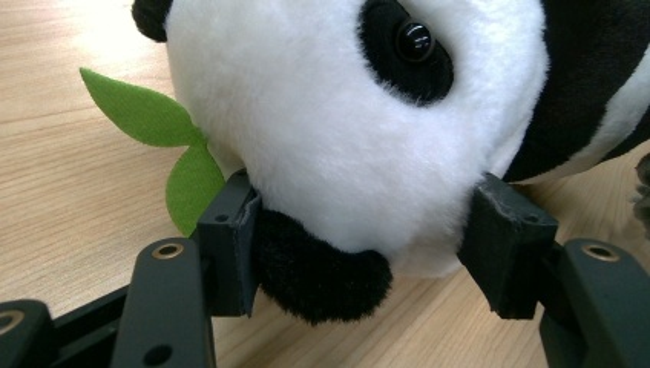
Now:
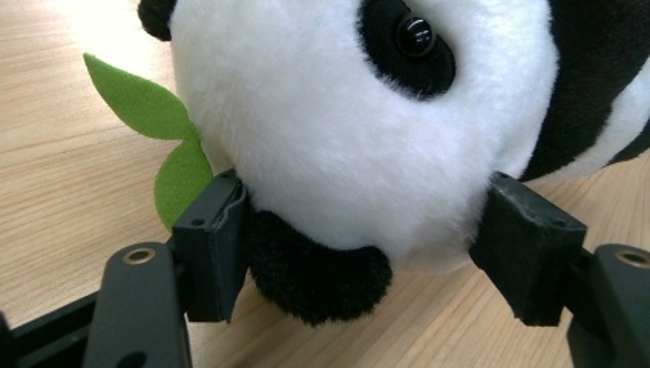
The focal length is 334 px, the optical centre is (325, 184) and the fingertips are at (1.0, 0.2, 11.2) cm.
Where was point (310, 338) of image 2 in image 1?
[305, 334]
